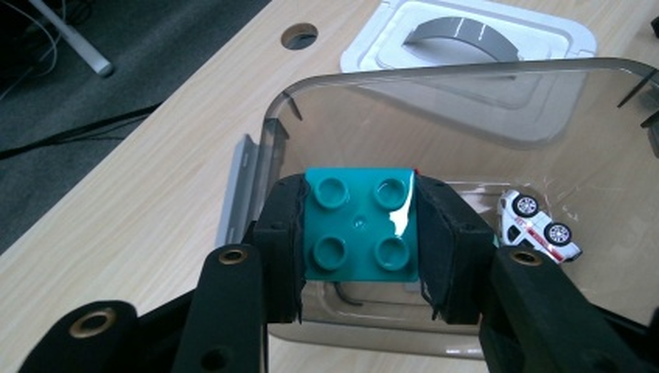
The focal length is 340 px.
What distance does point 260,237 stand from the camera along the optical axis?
0.252ft

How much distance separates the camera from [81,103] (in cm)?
141.0

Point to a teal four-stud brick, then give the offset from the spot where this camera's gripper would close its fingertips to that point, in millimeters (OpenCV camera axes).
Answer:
(358, 226), offset (0, 5, -6)

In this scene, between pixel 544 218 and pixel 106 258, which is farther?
pixel 106 258

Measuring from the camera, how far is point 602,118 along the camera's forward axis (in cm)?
22.2

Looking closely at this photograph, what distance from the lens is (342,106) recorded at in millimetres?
243

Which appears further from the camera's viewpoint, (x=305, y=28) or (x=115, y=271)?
(x=305, y=28)

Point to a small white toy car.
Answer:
[538,227]

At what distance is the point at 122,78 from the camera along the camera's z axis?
143.1 cm

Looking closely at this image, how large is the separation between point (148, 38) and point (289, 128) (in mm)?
1637

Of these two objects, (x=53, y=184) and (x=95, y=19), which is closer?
(x=53, y=184)

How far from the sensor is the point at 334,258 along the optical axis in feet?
0.337

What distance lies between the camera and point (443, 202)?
3.51 inches

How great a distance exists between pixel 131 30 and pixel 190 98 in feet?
4.938

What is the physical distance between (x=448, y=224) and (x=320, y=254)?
4.0cm

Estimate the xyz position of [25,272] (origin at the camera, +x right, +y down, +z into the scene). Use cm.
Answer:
(-32.2, 9.1, 35.6)

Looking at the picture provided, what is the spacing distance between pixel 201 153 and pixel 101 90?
54.01 inches

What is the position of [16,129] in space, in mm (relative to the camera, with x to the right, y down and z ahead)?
(-1316, -240, 1409)

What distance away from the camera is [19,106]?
1.470 metres
